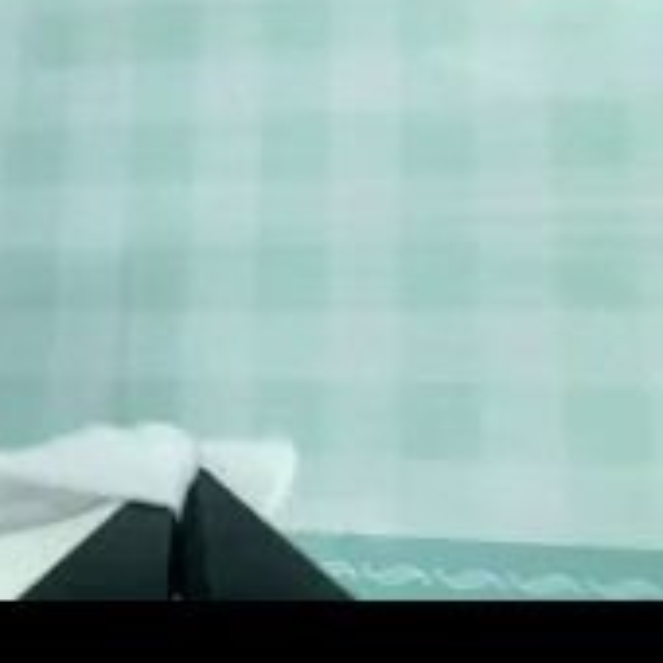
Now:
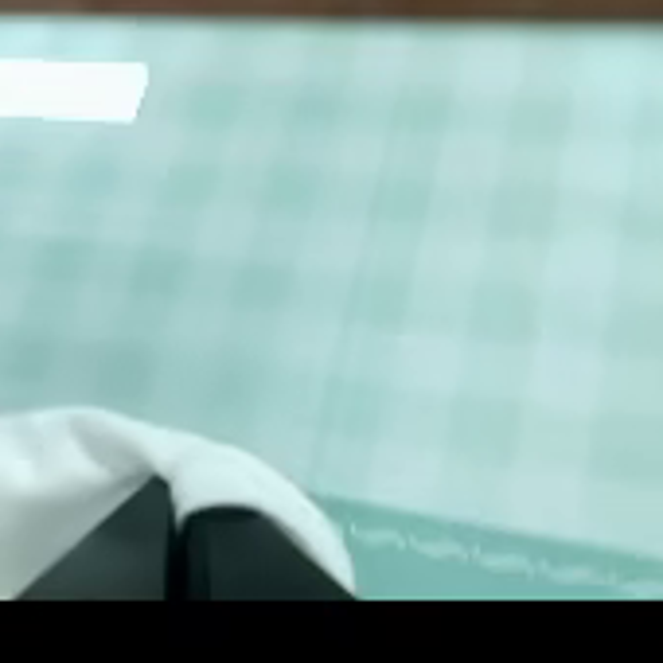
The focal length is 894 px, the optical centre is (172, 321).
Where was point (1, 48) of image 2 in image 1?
out of view
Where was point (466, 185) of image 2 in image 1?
[235, 137]
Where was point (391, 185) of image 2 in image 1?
[156, 148]
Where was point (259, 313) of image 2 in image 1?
[35, 322]
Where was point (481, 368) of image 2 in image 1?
[277, 348]
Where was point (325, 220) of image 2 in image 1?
[90, 200]
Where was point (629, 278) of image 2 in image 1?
[415, 222]
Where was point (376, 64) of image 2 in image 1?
[119, 4]
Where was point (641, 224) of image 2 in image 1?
[420, 157]
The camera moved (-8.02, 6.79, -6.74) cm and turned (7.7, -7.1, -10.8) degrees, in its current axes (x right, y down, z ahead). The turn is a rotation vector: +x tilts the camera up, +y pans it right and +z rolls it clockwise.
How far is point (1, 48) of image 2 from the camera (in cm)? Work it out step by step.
Same point in image 1: out of view, so can't triangulate
Depth by eye ≈ 77.3 cm
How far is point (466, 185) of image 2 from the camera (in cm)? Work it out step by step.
Same point in image 1: (235, 137)
Lens distortion: small
Without the rotation = (235, 137) rotated by (-7.7, 7.1, 10.8) degrees = (368, 282)
Disparity in x = 368 - 466 = -98 px
Pixels from centre = 368 - 172 = 196 px
Depth = (focal length × move right - pixels from centre × move ahead) / disparity = (894 × (-8.02) - 196 × (-6.74)) / (-98) = (-7169.88 - (-1321.04)) / (-98) = -5848.84 / (-98) = 59.7 cm
